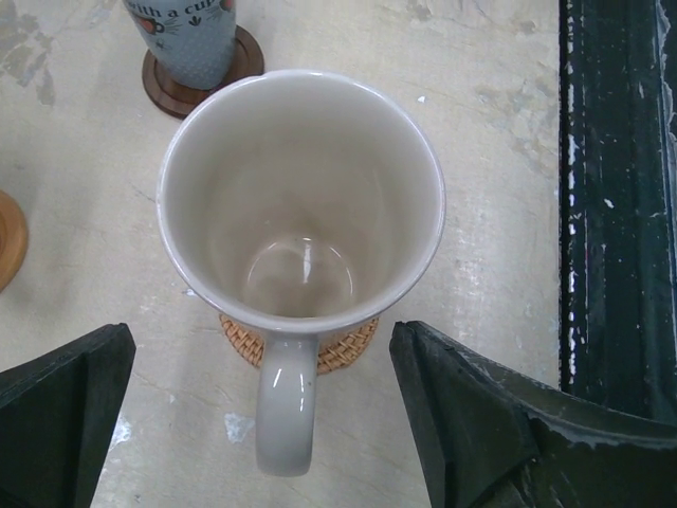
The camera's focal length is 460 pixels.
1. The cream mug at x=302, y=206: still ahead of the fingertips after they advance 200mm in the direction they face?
no
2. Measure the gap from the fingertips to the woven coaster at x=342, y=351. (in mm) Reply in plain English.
That's about 129mm.
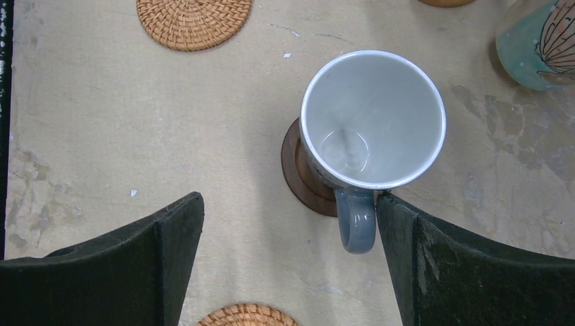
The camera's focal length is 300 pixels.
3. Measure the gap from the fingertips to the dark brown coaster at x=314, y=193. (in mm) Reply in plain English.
That's about 71mm.
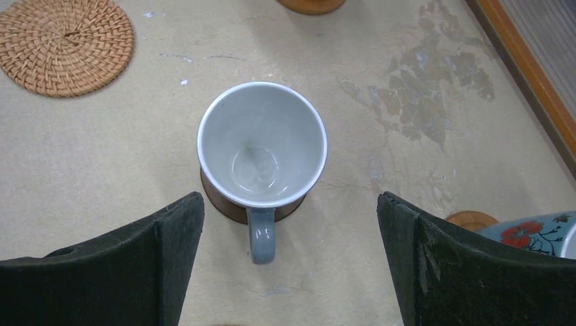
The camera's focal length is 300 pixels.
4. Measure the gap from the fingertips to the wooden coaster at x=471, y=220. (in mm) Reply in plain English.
That's about 203mm.
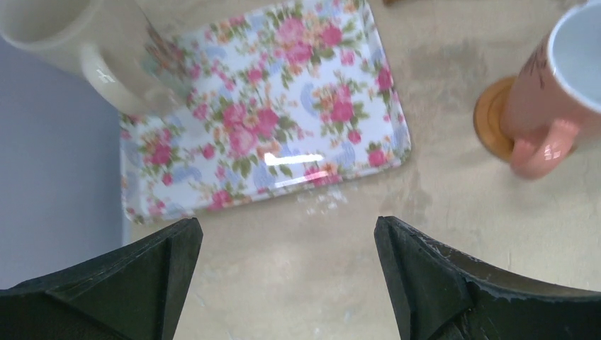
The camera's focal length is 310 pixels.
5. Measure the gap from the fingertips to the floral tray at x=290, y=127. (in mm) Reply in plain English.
That's about 183mm.
